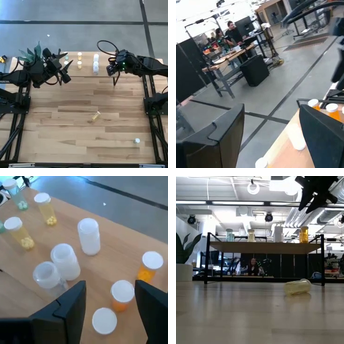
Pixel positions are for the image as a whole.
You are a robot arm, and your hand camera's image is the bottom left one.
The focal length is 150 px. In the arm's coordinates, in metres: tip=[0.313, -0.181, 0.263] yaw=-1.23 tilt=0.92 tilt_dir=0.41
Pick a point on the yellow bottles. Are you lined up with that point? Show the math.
Yellow bottles: pixel (20, 231)
Going straight down, the gripper lands at: (113, 314)
Gap right in the image ≈ -0.145 m
Gap up in the image ≈ 0.128 m
Image right, in the arm's axes = (cos(yaw), sin(yaw)) = (cos(-1.23), sin(-1.23)) = (0.334, -0.942)
Image up, in the arm's axes = (-sin(yaw), cos(yaw)) = (0.942, 0.334)
Move = gap right × image right + gap up × image up = -0.145 × (0.334, -0.942) + 0.128 × (0.942, 0.334) = (0.072, 0.179) m
Goal = tip + move = (0.313, -0.181) + (0.072, 0.179) = (0.385, -0.002) m
Length of the move = √(0.072² + 0.179²) = 0.193 m
Lined up (within 0.02 m)? 0.193 ≥ 0.02, so no
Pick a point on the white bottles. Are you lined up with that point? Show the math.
White bottles: pixel (65, 260)
Going straight down, the gripper lands at: (113, 314)
Gap right in the image ≈ -0.061 m
Gap up in the image ≈ 0.065 m
Image right, in the arm's axes = (cos(yaw), sin(yaw)) = (cos(-1.23), sin(-1.23)) = (0.334, -0.942)
Image up, in the arm's axes = (-sin(yaw), cos(yaw)) = (0.942, 0.334)
Move = gap right × image right + gap up × image up = -0.061 × (0.334, -0.942) + 0.065 × (0.942, 0.334) = (0.041, 0.079) m
Goal = tip + move = (0.313, -0.181) + (0.041, 0.079) = (0.354, -0.102) m
Length of the move = √(0.041² + 0.079²) = 0.089 m
Lined up (within 0.02 m)? 0.089 ≥ 0.02, so no
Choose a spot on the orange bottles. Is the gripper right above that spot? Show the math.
Orange bottles: pixel (121, 294)
Going straight down, the gripper lands at: (113, 314)
Gap right in the image ≈ 0.010 m
Gap up in the image ≈ 0.017 m
Image right, in the arm's axes = (cos(yaw), sin(yaw)) = (cos(-1.23), sin(-1.23)) = (0.334, -0.942)
Image up, in the arm's axes = (-sin(yaw), cos(yaw)) = (0.942, 0.334)
Move = gap right × image right + gap up × image up = 0.010 × (0.334, -0.942) + 0.017 × (0.942, 0.334) = (0.019, -0.004) m
Goal = tip + move = (0.313, -0.181) + (0.019, -0.004) = (0.332, -0.185) m
Length of the move = √(0.019² + (-0.004)²) = 0.019 m
Lined up (within 0.02 m)? 0.019 < 0.02, so yes
